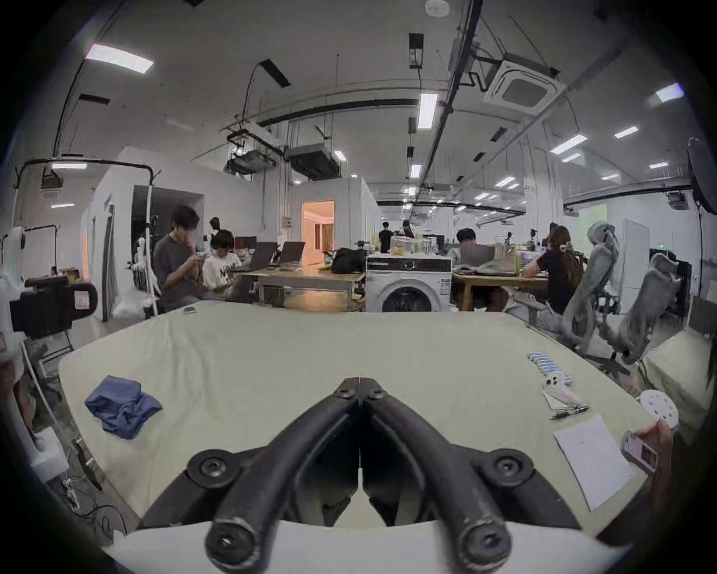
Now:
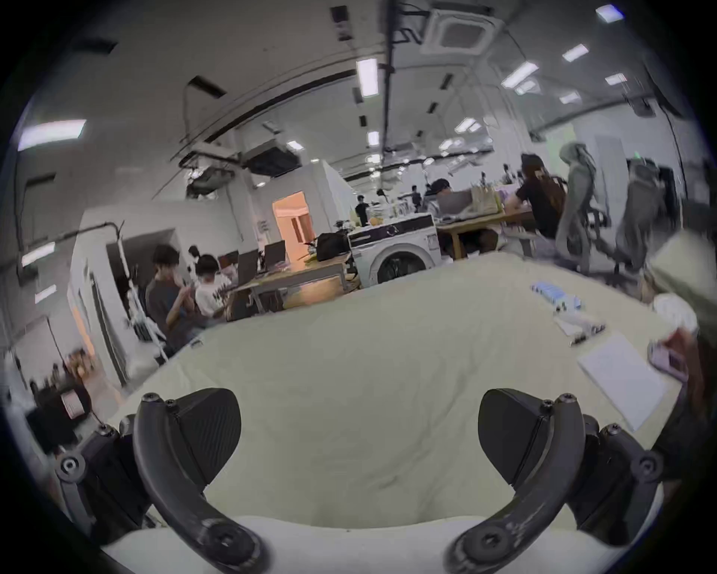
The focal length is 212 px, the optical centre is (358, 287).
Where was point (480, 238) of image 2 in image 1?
[490, 295]
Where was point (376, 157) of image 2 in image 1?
[413, 190]
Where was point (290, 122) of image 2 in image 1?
[342, 132]
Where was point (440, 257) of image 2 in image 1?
[447, 303]
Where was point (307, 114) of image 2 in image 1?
[360, 129]
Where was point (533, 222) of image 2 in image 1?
[545, 293]
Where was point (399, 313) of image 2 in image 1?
[395, 346]
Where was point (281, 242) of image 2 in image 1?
[301, 243]
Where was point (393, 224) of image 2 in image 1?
[413, 259]
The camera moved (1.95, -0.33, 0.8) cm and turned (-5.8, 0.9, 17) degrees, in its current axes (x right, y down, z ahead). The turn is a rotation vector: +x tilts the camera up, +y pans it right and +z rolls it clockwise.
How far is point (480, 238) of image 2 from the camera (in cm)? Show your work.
Same point in image 1: (490, 295)
Lens distortion: too large to triangulate
Estimated depth: about 164.2 cm
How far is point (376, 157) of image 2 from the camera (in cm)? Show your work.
Same point in image 1: (413, 190)
Lens distortion: too large to triangulate
Estimated depth: about 709.1 cm
